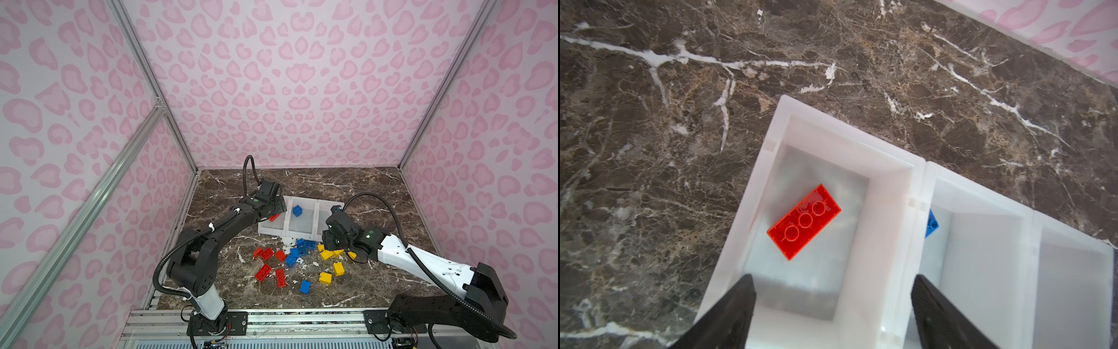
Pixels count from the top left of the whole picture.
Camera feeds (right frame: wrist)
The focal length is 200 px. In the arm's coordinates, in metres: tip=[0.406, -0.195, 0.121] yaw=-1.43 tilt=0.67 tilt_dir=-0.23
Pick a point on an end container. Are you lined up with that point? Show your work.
End container: at (783, 121)
Going straight down, the gripper lands at: (803, 250)
Offset right in the image ≈ -0.023 m
Offset up in the image ≈ 0.089 m
Image right, in the arm's axes = (cos(yaw), sin(yaw)) = (cos(-1.43), sin(-1.43)) = (0.140, -0.990)
Image up, in the arm's axes = (-sin(yaw), cos(yaw)) = (0.990, 0.140)
Move = offset right × image right + offset up × image up = -0.023 × (0.140, -0.990) + 0.089 × (0.990, 0.140) = (0.085, 0.035) m
Goal = tip + move = (0.406, -0.195) + (0.085, 0.035) = (0.491, -0.160) m
Length of the move = √(0.085² + 0.035²) = 0.092 m
Lined up (within 0.02 m)? 0.092 ≥ 0.02, so no
